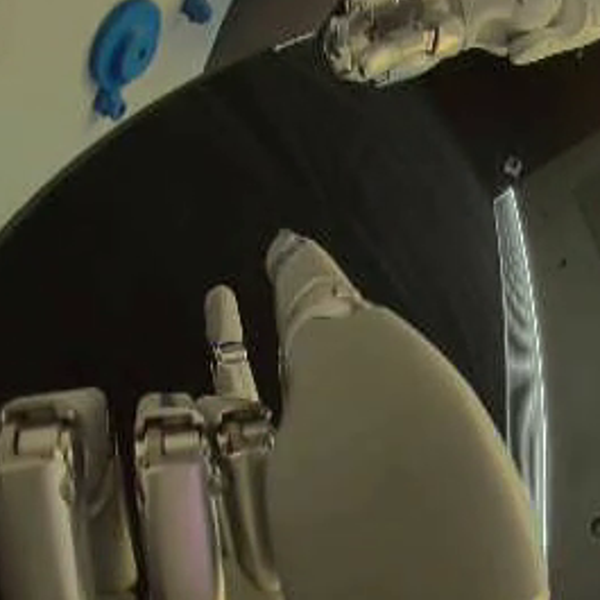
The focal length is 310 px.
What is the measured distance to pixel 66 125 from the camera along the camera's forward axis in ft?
0.601

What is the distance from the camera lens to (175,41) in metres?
0.243

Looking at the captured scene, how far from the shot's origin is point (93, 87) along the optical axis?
0.607 ft

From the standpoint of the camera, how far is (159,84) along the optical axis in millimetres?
275

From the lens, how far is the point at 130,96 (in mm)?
240

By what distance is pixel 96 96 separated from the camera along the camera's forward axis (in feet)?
0.637
